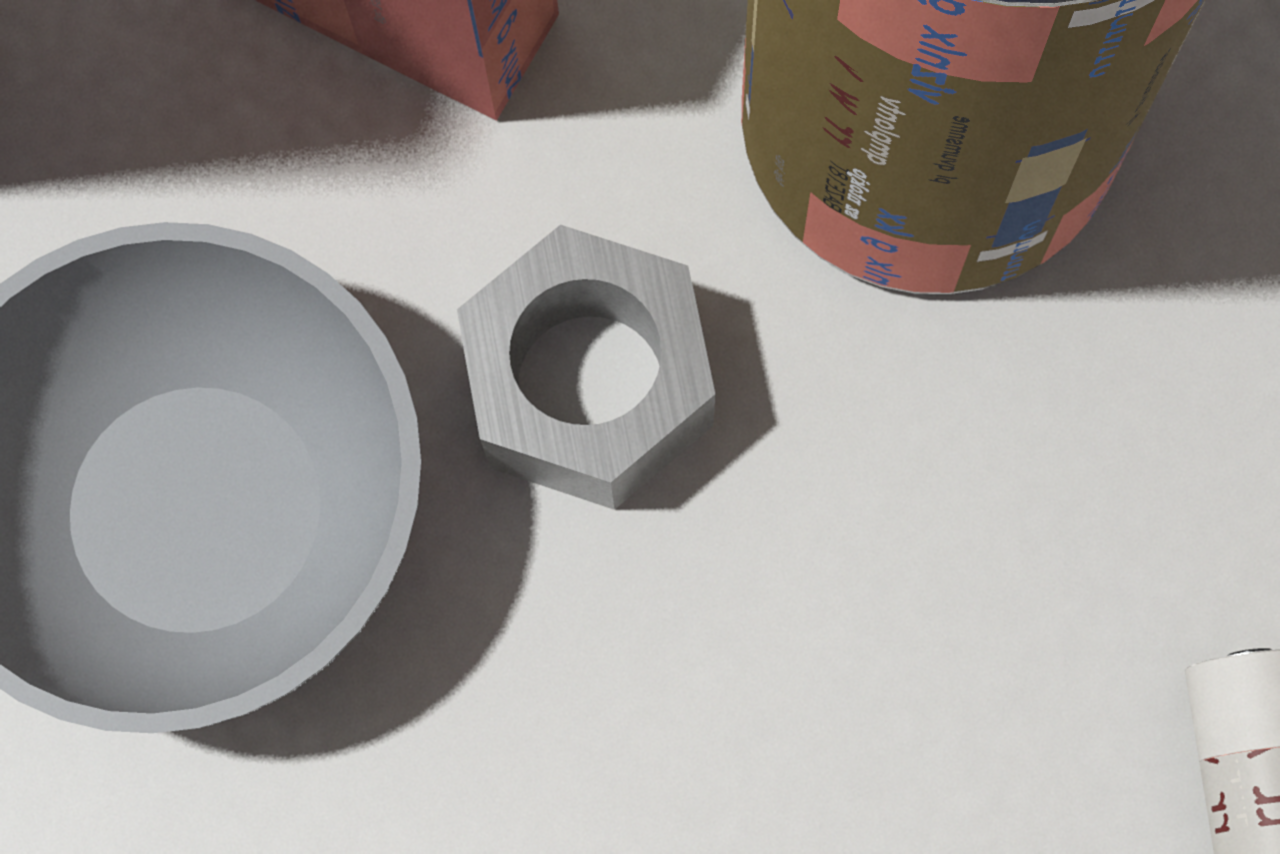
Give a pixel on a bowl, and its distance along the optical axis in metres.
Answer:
[191, 476], 0.379 metres

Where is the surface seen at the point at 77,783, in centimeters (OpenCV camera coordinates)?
(-9.2, 5.8, 37.1)

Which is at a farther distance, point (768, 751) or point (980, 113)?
point (768, 751)

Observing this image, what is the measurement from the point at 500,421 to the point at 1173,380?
115 mm

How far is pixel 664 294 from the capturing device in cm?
36.9

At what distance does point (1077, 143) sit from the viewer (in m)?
0.326

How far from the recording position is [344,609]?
14.14 inches

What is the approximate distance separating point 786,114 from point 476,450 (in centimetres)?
8.1

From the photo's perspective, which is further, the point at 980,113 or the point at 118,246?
the point at 118,246

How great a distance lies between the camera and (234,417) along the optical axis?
382mm

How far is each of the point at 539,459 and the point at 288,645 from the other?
1.98 inches

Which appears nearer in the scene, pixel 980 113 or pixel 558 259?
pixel 980 113

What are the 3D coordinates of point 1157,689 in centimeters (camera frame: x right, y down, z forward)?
(8.5, 4.3, 37.1)

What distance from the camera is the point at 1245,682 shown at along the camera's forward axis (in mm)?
351

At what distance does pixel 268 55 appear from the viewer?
403 millimetres

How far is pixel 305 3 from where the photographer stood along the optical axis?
15.44 inches

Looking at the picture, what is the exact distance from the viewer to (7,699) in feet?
1.229

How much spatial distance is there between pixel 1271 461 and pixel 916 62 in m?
0.121
